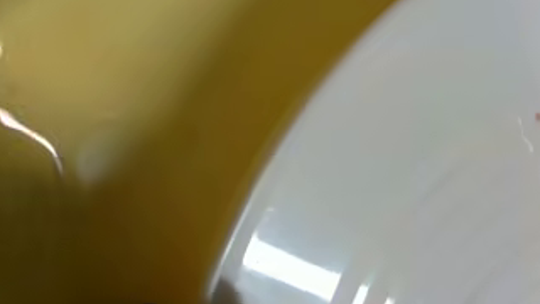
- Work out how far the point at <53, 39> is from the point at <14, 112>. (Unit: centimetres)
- 1.6 cm.
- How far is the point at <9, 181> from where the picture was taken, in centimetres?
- 9.8 cm.
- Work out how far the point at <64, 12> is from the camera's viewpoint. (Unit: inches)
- 3.9 in.
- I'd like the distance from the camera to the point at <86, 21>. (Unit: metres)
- 0.102 m.
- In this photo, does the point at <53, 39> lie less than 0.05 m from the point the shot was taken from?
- Nope.
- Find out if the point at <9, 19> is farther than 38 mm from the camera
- Yep.
